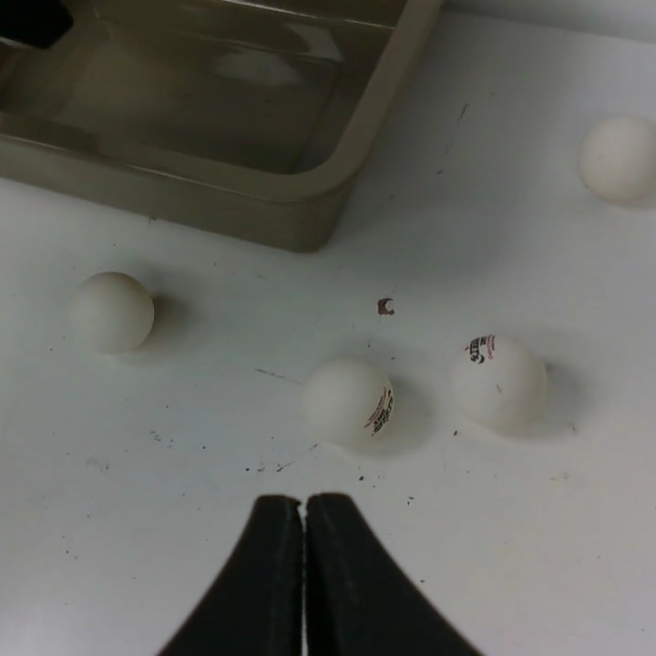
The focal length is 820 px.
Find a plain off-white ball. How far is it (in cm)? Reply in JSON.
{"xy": [622, 148], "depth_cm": 38.4}
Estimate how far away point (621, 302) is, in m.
0.39
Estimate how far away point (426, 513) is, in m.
0.35
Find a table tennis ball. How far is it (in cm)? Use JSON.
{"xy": [112, 306], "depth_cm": 38.2}
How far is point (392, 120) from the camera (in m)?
0.46
